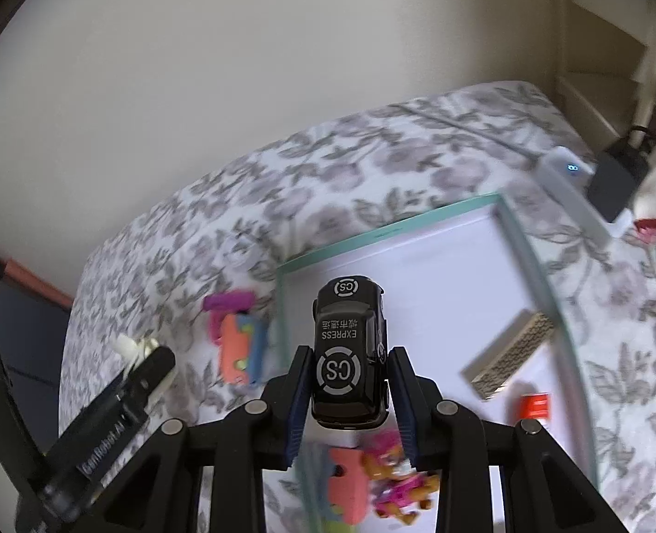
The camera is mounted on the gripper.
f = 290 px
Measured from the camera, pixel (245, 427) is 6.6 centimetres away.
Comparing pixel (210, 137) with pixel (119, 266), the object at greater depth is pixel (119, 266).
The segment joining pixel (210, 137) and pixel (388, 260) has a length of 39.9 centimetres.
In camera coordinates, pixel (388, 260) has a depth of 26.5 centimetres.
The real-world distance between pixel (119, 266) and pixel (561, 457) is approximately 74.9 centimetres.
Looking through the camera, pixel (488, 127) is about 29.0 centimetres away.
